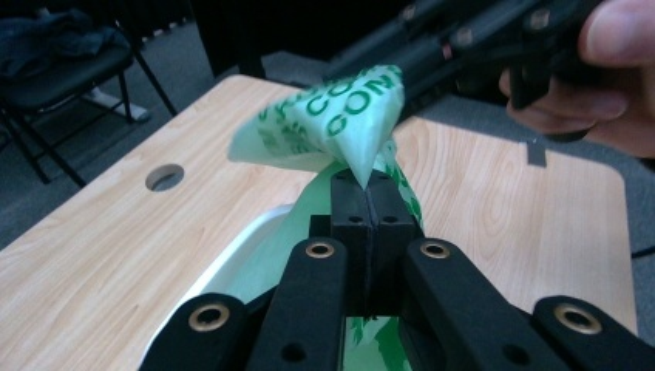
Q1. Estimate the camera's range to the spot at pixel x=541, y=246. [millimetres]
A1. About 341 millimetres.

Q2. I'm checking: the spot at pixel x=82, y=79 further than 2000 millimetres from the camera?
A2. No.

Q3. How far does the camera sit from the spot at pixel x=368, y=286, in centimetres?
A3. About 8.2 centimetres.

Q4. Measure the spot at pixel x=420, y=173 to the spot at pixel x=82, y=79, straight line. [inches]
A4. About 42.4 inches.

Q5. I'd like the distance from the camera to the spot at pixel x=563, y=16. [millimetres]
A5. About 114 millimetres.

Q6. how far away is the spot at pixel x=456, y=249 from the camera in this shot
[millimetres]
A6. About 73 millimetres.

